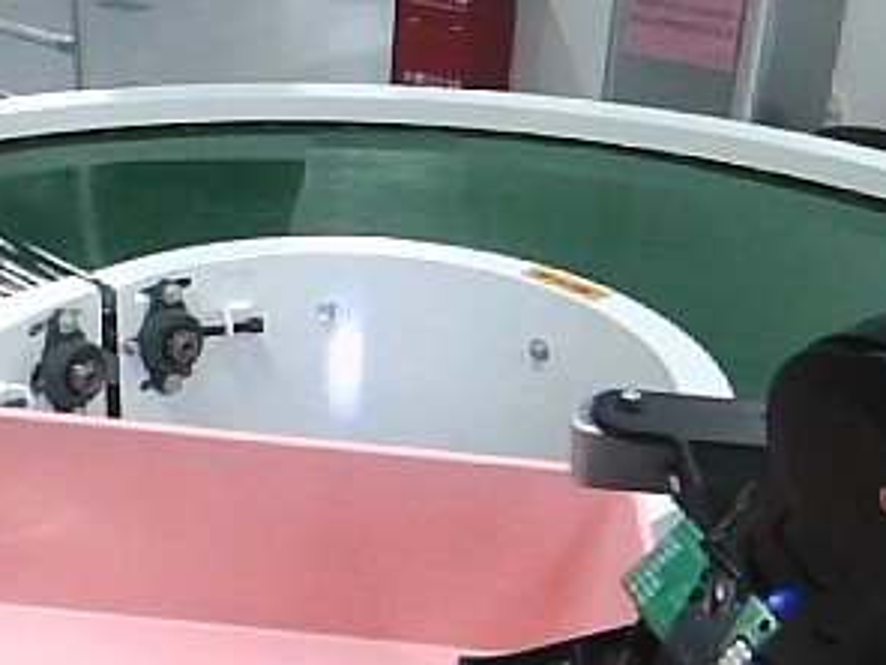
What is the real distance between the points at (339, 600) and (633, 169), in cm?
125.0
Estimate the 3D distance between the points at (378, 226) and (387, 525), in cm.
96.3
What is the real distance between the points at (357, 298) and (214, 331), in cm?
13.6
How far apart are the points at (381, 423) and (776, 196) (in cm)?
58.8
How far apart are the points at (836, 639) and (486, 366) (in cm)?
99.2
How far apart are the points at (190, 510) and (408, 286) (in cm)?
76.2
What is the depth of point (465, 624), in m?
0.630
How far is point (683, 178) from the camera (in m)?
1.717
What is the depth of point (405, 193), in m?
1.608
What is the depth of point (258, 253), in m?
1.348
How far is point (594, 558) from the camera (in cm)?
60.3
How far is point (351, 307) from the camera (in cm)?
135.9
